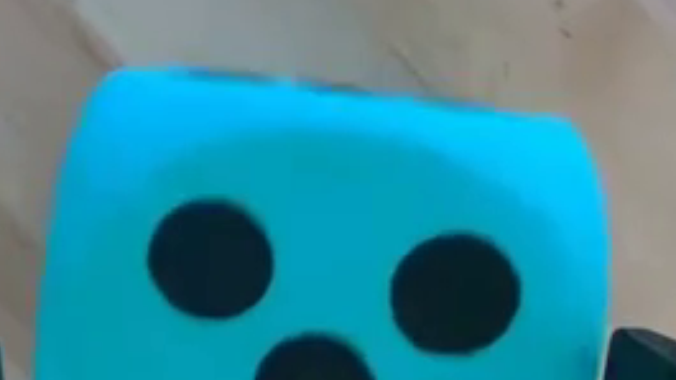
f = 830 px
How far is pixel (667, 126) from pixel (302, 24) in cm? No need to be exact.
8 centimetres
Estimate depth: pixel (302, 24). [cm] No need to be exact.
19 centimetres
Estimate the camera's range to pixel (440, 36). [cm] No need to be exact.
19 centimetres
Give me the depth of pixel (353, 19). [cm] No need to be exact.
19 centimetres
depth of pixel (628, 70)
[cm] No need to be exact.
19 centimetres
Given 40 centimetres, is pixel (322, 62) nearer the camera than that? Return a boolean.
true
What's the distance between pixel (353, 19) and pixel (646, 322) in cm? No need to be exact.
10 centimetres
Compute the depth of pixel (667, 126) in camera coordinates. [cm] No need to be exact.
19 centimetres
